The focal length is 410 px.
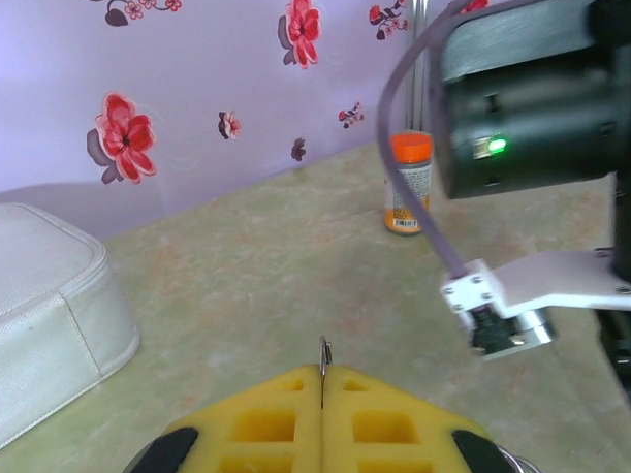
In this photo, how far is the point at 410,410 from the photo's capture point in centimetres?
7.1

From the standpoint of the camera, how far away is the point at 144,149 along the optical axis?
1.859ft

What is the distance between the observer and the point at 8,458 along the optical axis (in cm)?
27.1

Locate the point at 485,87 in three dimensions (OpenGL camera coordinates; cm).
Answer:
(5.9, 5.2, -13.9)

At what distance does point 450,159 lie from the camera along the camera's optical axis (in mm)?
149

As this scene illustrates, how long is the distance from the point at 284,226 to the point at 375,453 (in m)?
0.475

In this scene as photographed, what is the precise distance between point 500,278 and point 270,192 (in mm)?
463

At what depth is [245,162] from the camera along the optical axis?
2.216 ft

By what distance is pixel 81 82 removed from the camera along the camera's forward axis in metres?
0.493

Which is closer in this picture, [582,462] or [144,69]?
[582,462]

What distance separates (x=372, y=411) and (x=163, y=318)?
35.2cm

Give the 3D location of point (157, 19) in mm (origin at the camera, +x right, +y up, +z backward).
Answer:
(-206, 283, -523)

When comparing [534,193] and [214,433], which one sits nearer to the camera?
[214,433]

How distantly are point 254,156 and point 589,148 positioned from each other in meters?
0.588

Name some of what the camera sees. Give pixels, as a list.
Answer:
- keyring (322, 350)

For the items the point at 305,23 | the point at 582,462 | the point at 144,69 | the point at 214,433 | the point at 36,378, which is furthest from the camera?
the point at 305,23

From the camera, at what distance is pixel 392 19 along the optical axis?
78.1cm

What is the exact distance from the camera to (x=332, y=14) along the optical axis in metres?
0.690
